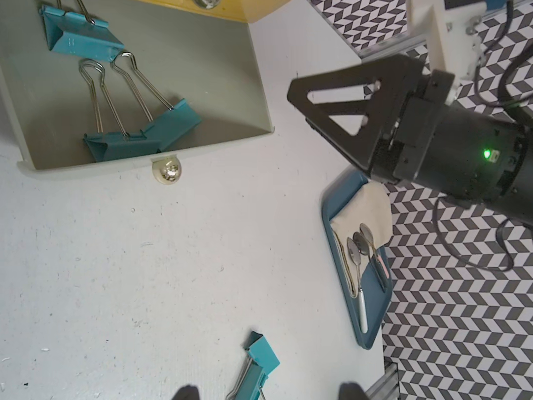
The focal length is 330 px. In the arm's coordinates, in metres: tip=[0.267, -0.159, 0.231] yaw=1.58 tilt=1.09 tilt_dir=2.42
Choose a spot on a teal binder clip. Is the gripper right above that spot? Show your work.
Teal binder clip: at (263, 363)
Where the gripper would land: (2, 337)
Error right in the image ≈ 0.271 m
Error up in the image ≈ -0.048 m
Image right, in the arm's axes = (cos(yaw), sin(yaw)) = (cos(1.58), sin(1.58)) = (-0.009, 1.000)
Image up, in the arm's axes = (-sin(yaw), cos(yaw)) = (-1.000, -0.009)
Move = error right · image right + error up · image up = 0.271 · (-0.009, 1.000) + (-0.048) · (-1.000, -0.009) = (0.046, 0.271) m
New position = tip + move = (0.267, -0.159) + (0.046, 0.271) = (0.313, 0.112) m
Length of the move = √(0.046² + 0.271²) = 0.275 m
Lined up (within 0.02 m)? 0.275 ≥ 0.02, so no
